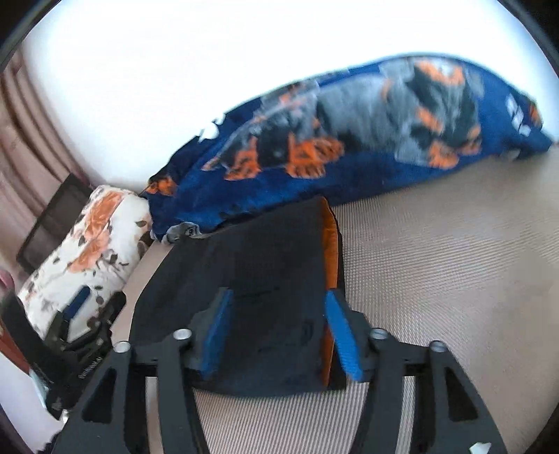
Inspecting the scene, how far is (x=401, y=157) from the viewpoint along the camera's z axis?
0.712 ft

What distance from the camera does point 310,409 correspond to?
133 mm

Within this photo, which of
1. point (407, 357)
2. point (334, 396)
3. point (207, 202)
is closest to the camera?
point (407, 357)

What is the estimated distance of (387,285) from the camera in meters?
0.18

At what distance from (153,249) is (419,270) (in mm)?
576

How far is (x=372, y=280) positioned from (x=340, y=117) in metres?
0.19

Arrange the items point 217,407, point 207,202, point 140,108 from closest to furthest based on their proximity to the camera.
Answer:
point 217,407 → point 207,202 → point 140,108

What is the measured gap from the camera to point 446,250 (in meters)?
0.17

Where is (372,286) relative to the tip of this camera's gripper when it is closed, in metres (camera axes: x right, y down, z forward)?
(0.089, 0.011, 0.059)

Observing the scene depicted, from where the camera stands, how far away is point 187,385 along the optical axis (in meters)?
0.05

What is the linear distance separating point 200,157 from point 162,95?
0.21 metres

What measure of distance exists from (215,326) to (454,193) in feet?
0.96

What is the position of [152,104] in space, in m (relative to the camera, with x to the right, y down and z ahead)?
(-0.313, -0.329, 0.391)

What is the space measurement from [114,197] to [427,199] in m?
0.81

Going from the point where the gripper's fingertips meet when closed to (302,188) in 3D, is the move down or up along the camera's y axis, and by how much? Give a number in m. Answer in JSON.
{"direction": "up", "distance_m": 0.103}

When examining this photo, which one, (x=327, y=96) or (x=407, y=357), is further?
(x=327, y=96)

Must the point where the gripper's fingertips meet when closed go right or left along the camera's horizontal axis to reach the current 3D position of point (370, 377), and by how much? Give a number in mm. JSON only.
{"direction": "right", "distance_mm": 31}

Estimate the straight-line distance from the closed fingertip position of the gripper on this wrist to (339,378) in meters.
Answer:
0.09

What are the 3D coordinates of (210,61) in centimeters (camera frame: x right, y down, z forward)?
(-13.6, -35.0, 30.5)

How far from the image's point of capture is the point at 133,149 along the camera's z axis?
50.8 cm

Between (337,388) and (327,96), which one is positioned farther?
(327,96)

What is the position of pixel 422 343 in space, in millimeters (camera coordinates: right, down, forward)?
(116, 86, 128)

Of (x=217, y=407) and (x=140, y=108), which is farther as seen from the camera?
(x=140, y=108)

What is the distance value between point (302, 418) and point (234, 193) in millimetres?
308

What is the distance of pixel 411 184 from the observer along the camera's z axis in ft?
0.81

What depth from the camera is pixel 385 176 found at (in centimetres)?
24.0

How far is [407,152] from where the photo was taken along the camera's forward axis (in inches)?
8.27
